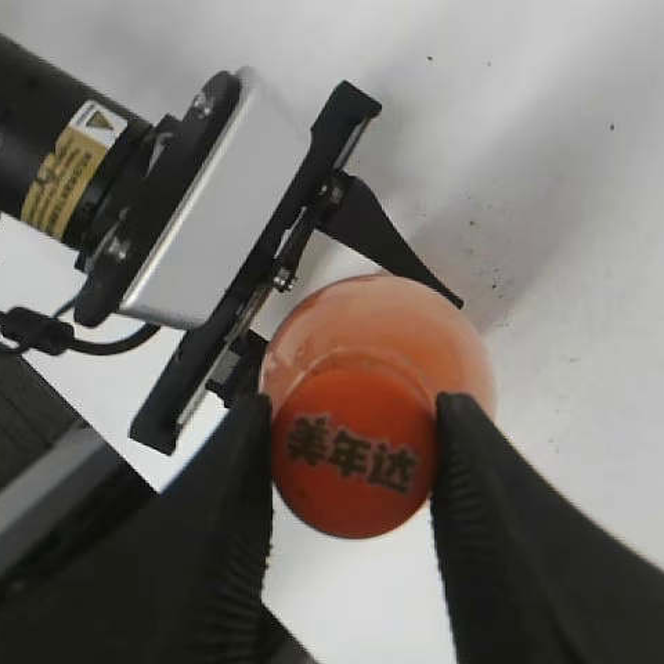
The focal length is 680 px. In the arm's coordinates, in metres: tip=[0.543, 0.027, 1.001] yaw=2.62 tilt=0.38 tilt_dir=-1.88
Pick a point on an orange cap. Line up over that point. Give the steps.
Orange cap: at (352, 464)
Where the gripper would land: (355, 449)
Gap right in the image ≈ 0.000 m
Gap up in the image ≈ -0.001 m
Image right, in the arm's axes = (cos(yaw), sin(yaw)) = (cos(2.62), sin(2.62)) = (-0.867, 0.498)
Image up, in the arm's axes = (-sin(yaw), cos(yaw)) = (-0.498, -0.867)
Move = gap right × image right + gap up × image up = 0.000 × (-0.867, 0.498) + (-0.001) × (-0.498, -0.867) = (0.000, 0.001) m
Target = tip + move = (0.543, 0.027) + (0.000, 0.001) = (0.543, 0.028) m
Distance to move = √(0.000² + 0.001²) = 0.001 m
Lined up already (within 0.02 m)? 0.001 < 0.02, so yes
